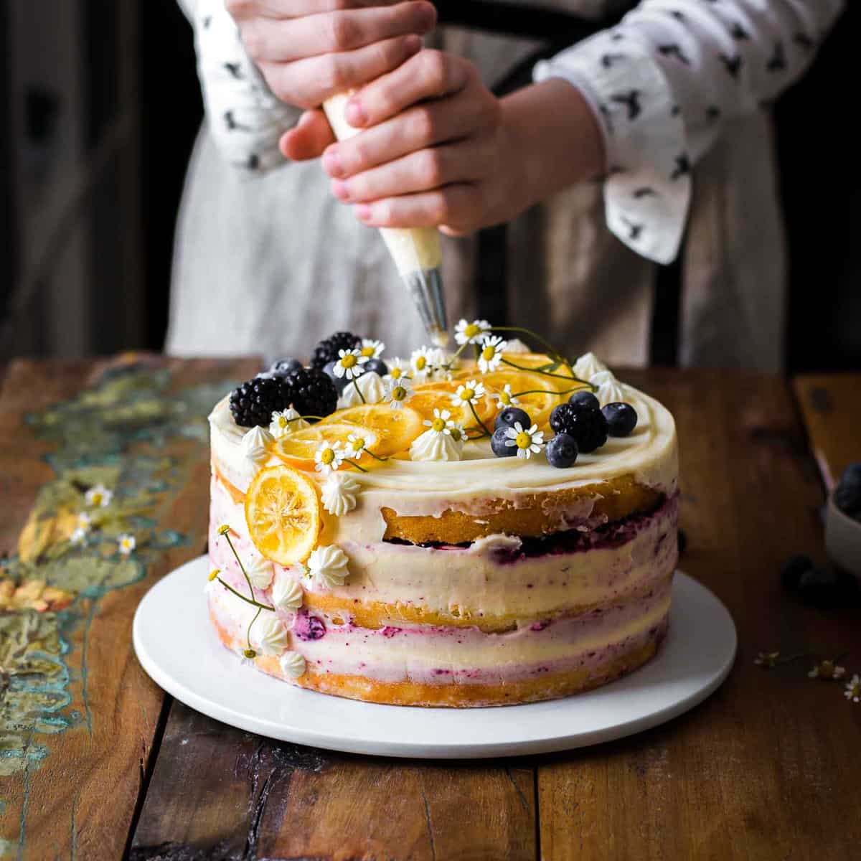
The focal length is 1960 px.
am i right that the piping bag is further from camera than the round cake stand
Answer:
Yes
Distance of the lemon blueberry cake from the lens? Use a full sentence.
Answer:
The distance from the camera to the lemon blueberry cake is 31.9 inches.
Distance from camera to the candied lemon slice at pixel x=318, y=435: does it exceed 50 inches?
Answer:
No
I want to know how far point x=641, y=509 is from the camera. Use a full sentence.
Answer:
Point x=641, y=509 lies at roughly 33.4 inches from the camera.
